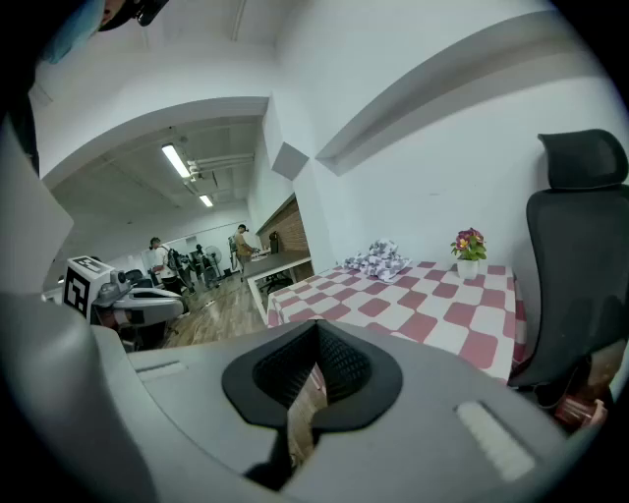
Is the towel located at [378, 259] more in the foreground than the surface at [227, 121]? yep
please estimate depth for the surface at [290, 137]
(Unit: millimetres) ~843 millimetres
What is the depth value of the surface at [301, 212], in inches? ~50.4 inches
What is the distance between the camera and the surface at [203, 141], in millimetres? ~1994 millimetres
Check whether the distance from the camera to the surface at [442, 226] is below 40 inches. yep
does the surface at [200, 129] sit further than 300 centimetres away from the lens nope
